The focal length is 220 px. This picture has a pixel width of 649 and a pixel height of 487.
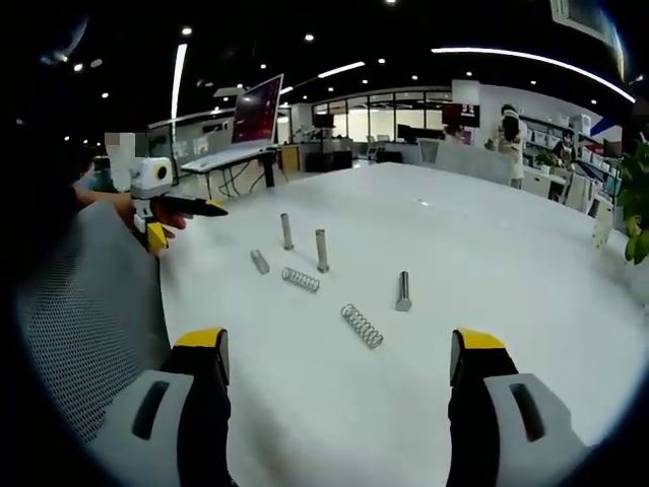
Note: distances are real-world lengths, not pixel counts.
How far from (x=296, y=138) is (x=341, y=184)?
5538mm

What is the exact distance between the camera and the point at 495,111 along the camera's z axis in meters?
2.840

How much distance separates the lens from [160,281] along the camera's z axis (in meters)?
0.278

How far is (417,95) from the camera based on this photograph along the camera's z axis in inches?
163.37

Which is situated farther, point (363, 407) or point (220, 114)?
point (220, 114)

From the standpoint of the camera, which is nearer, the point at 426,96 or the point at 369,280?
the point at 369,280

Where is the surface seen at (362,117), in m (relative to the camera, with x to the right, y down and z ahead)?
(1.022, -3.523, 5.221)

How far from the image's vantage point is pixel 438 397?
0.390 feet

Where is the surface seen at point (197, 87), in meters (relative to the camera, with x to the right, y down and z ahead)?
(-3.128, -3.735, 3.513)

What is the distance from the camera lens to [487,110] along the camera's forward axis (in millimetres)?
2987

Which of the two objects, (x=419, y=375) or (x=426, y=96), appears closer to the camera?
(x=419, y=375)

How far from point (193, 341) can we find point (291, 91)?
646.5 centimetres

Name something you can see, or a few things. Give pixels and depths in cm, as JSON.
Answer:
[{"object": "spring", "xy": [362, 325], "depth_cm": 19.7}]

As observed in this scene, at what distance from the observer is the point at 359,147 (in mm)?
5634

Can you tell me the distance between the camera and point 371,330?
0.621 feet

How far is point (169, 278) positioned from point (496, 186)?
1.132 meters

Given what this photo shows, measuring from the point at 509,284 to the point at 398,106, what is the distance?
5965 millimetres

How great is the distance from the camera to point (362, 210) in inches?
18.90
